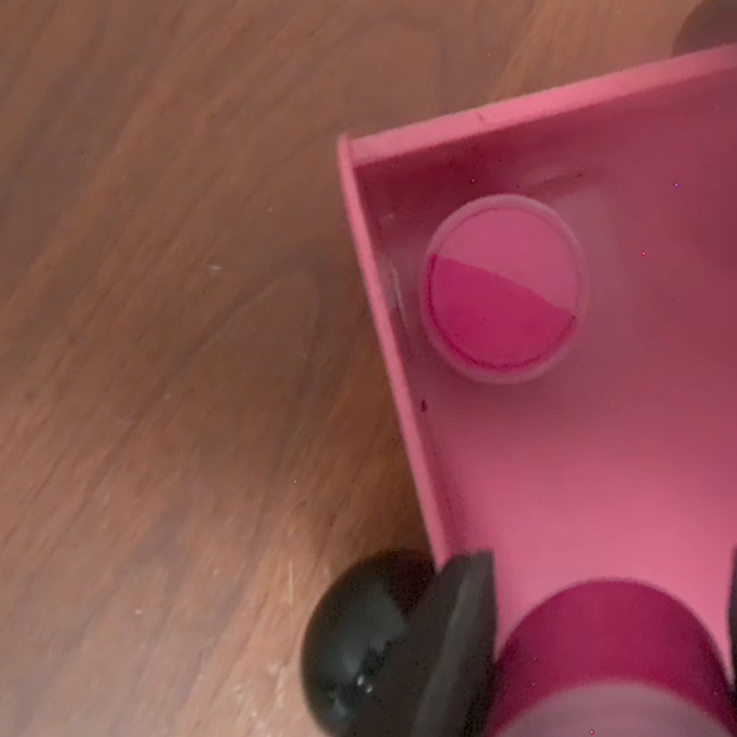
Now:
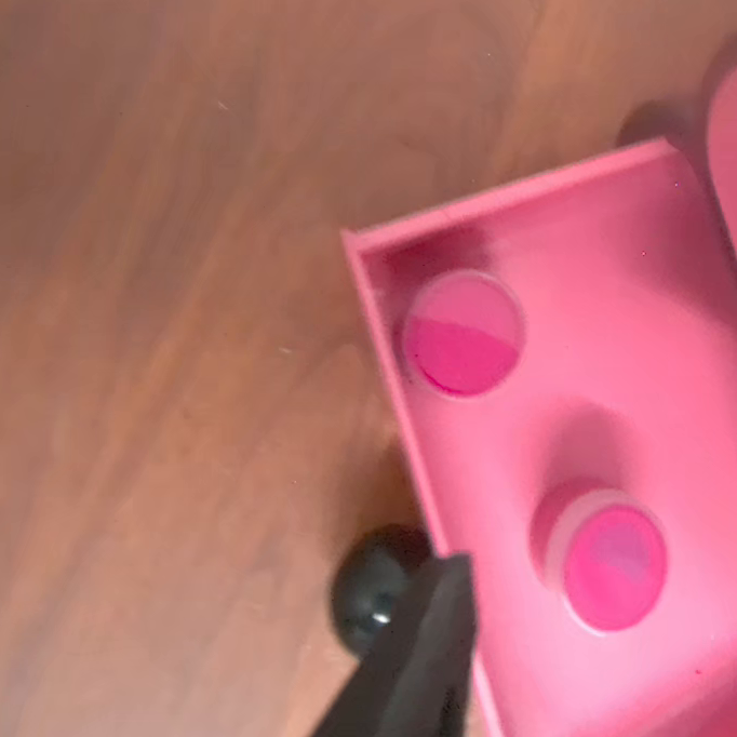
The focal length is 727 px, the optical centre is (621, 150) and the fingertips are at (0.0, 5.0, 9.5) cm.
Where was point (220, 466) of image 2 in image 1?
[110, 413]
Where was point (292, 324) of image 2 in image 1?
[227, 234]
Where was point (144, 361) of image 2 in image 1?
[23, 260]
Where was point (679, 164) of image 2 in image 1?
out of view
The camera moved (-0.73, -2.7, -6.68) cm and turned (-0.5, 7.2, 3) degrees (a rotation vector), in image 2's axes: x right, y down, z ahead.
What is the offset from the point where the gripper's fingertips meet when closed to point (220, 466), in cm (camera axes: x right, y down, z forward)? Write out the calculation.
Same point in image 1: (110, 413)
Lens distortion: small
With the camera's turn undone = (110, 413) rotated by (0.5, -7.2, -3) degrees = (-22, 464)
Parallax in x = -22 - 220 = -242 px
Pixels from centre = -22 - 621 = -643 px
Depth = (focal length × move right - pixels from centre × move ahead) / parallax = (727 × (-0.73) - (-643) × (-6.68)) / (-242) = (-530.71 - 4295.24) / (-242) = -4825.95 / (-242) = 19.9 cm
Right of the camera ≈ -10.9 cm
Down from the camera ≈ 8.1 cm
Offset = (right, down, depth) - fingertips = (-10.9, 8.1, 19.9) - (0.0, 5.0, 9.5) = (-10.9, 3.1, 10.4) cm
Between the fingers? no
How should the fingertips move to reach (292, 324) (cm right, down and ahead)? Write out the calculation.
Same point in image 1: (227, 234)
Lens distortion: small
With the camera's turn undone = (227, 234) rotated by (0.5, -7.2, -3) degrees = (105, 259)
Parallax in x = 105 - 292 = -187 px
Pixels from centre = 105 - 621 = -516 px
Depth = (focal length × move right - pixels from centre × move ahead) / parallax = (727 × (-0.73) - (-516) × (-6.68)) / (-187) = (-530.71 - 3446.88) / (-187) = -3977.59 / (-187) = 21.3 cm
Right of the camera ≈ -9.7 cm
Down from the camera ≈ 4.8 cm
Offset = (right, down, depth) - fingertips = (-9.7, 4.8, 21.3) - (0.0, 5.0, 9.5) = (-9.7, -0.2, 11.8) cm
Between the fingers? no
